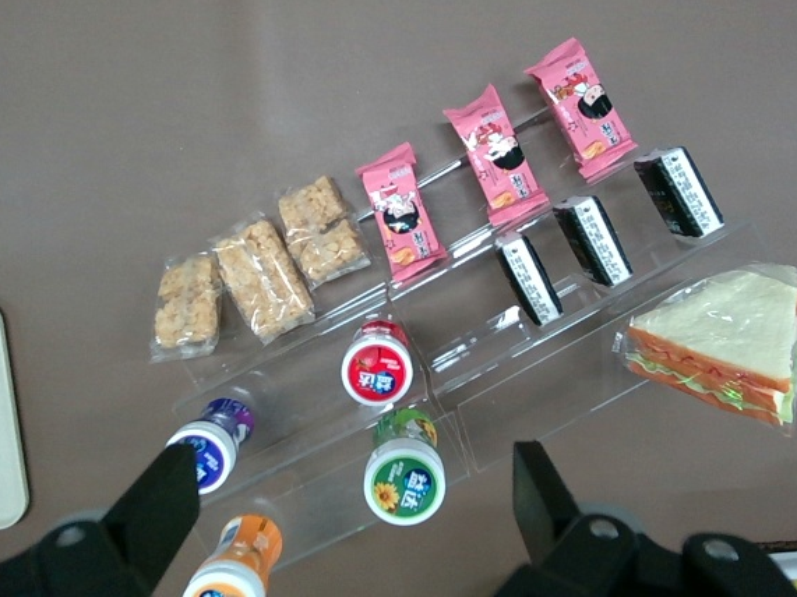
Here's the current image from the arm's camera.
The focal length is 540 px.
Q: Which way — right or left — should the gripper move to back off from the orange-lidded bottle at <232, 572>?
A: right
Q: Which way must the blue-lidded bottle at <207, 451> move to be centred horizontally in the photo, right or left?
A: right
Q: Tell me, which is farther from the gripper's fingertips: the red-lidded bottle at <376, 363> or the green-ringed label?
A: red-lidded bottle
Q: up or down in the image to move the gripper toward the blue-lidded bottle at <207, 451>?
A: down
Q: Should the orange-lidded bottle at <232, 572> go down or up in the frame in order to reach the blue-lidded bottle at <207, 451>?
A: up
